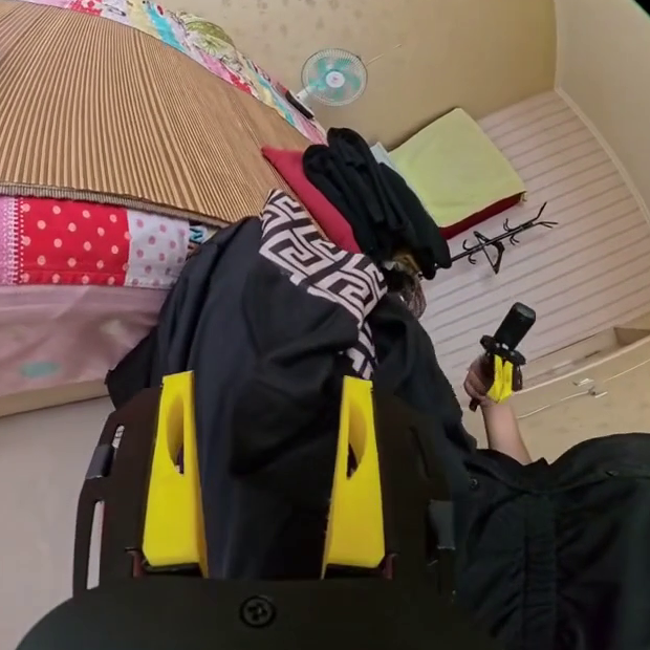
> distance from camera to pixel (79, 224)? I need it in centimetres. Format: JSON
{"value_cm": 23.5}
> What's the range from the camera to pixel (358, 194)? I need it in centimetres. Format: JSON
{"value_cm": 83.1}
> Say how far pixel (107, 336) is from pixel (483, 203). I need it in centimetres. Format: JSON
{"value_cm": 329.0}
